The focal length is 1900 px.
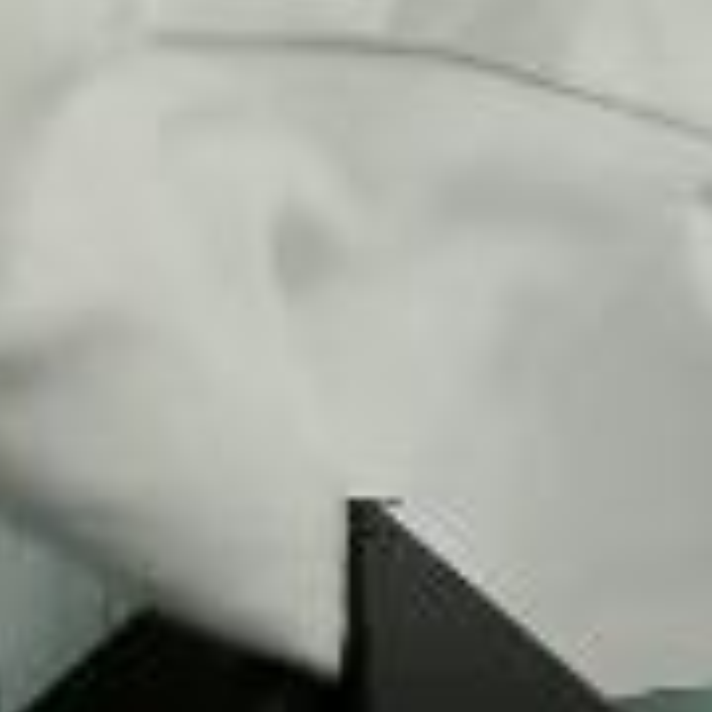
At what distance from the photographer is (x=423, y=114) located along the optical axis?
0.21 meters

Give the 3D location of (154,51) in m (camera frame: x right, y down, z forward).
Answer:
(-0.019, -0.029, 0.181)

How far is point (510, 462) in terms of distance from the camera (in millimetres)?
242

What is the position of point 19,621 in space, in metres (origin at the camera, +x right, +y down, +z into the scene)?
(-0.036, 0.028, 0.203)

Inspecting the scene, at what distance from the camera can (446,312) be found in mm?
222

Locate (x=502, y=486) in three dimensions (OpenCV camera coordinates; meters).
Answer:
(0.019, 0.017, 0.243)

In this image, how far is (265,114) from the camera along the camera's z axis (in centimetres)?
19.2

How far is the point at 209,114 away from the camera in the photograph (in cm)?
18.5

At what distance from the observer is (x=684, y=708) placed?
0.35 m

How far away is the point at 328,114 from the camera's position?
0.20 m

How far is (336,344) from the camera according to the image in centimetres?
21.1

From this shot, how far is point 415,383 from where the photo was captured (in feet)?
0.73
